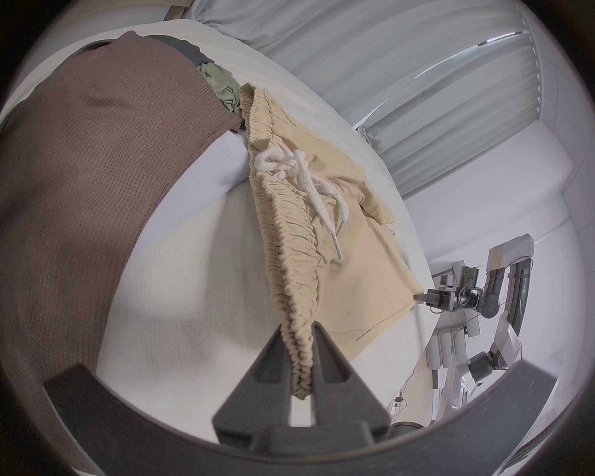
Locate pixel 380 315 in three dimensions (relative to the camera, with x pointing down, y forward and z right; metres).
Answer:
(0.125, 0.227, 0.134)

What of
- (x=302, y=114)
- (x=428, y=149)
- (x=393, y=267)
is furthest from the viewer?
(x=428, y=149)

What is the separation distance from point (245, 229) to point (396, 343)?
34.5 cm

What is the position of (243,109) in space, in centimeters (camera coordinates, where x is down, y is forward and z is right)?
(-17.1, 17.1, -7.1)

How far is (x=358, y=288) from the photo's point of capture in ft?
0.69

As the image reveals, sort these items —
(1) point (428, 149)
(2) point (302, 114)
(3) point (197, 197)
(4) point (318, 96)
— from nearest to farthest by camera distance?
(3) point (197, 197) < (2) point (302, 114) < (4) point (318, 96) < (1) point (428, 149)

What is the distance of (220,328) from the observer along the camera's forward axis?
0.10 meters

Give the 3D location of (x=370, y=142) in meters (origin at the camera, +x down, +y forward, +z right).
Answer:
(-0.873, 1.248, 0.664)

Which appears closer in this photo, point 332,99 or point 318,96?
point 318,96

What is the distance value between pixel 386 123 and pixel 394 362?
157.6 cm

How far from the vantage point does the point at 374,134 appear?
1.17 meters

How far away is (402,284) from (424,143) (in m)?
1.70

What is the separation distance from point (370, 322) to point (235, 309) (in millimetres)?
193

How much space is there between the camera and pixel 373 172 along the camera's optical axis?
70.3 cm

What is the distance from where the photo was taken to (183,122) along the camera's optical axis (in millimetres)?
95

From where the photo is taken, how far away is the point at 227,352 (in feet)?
0.31

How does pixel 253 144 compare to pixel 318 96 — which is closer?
pixel 253 144

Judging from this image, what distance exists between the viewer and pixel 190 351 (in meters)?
0.08

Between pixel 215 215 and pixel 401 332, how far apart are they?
40.4cm

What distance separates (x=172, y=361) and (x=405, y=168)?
2104 millimetres

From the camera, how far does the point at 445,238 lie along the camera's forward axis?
1.59 m

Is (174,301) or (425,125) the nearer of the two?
(174,301)

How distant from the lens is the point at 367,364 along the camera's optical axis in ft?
0.58
